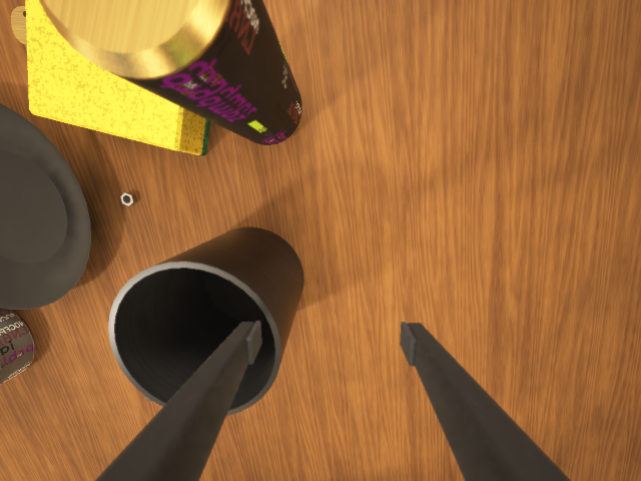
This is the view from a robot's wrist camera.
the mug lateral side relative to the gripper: Left.
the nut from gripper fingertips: 206 millimetres.
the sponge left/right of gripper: Left.
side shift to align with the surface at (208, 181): Left: 98 millimetres.
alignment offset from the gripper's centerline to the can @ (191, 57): Left: 37 millimetres and up: 95 millimetres.
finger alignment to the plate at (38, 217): Left: 250 millimetres and up: 37 millimetres.
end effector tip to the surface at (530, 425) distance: 269 millimetres.
